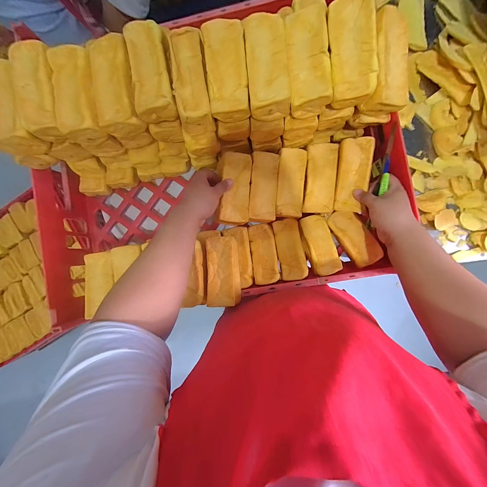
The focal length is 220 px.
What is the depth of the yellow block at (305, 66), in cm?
35.0
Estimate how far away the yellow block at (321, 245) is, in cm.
49.4
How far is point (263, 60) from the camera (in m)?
0.33
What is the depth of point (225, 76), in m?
0.34
